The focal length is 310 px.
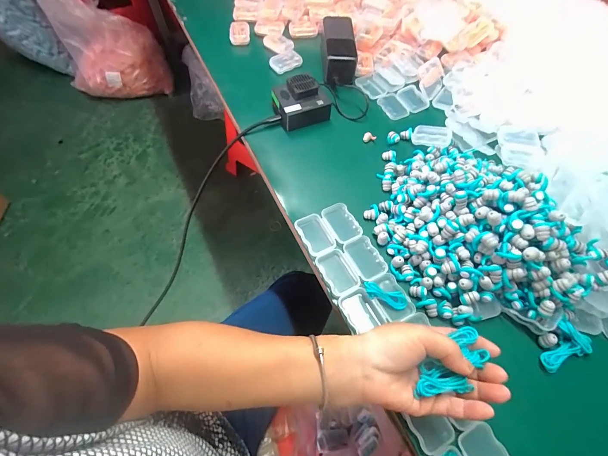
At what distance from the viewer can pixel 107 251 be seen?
121.7 cm

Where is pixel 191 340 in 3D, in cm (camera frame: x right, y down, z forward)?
(-10.4, 10.4, 28.8)

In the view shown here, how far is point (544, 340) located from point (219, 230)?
107.1 cm

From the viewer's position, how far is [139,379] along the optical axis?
268 mm

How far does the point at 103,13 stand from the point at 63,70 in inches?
16.88

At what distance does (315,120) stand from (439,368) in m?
0.384

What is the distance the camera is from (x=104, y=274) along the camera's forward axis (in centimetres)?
117.1

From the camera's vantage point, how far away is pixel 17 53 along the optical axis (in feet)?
5.969

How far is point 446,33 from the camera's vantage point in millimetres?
575

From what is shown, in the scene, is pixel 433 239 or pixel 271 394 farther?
pixel 433 239

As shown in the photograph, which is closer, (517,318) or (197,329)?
(197,329)

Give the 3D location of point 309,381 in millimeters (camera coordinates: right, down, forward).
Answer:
(4, 128, 259)

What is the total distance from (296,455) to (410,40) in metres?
0.757

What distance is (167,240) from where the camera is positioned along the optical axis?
47.46 inches

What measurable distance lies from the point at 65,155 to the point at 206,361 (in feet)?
5.573

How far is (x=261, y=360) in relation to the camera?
269 millimetres

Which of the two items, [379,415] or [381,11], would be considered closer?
[381,11]

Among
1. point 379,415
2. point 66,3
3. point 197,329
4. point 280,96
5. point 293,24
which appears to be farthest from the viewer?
point 66,3

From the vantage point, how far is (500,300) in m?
0.360

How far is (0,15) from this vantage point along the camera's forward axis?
1.613 metres

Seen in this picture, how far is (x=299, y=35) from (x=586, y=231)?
563 mm

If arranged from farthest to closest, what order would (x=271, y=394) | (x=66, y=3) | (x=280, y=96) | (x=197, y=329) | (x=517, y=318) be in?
(x=66, y=3) > (x=280, y=96) > (x=517, y=318) > (x=197, y=329) > (x=271, y=394)

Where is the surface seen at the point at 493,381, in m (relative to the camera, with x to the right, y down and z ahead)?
(0.156, 0.126, 0.256)
